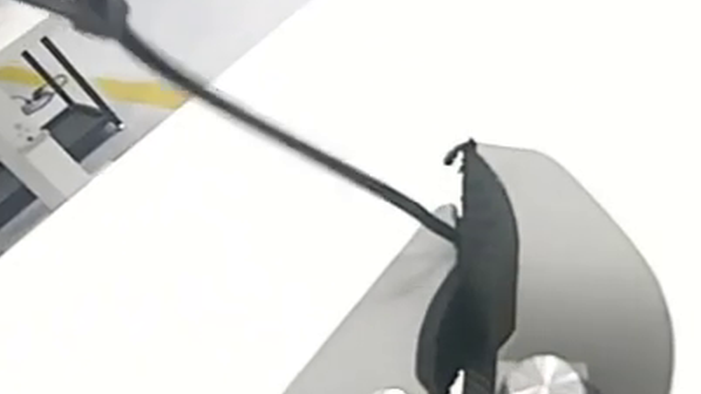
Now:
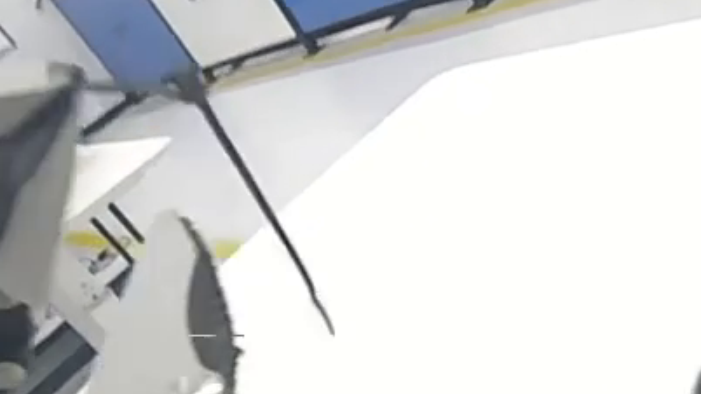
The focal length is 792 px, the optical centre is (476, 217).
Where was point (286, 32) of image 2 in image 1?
out of view
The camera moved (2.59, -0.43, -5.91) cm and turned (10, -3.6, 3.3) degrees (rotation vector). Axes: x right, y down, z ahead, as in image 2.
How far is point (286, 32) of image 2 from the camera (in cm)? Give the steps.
Same point in image 1: out of view, so can't triangulate
Depth: about 416.9 cm
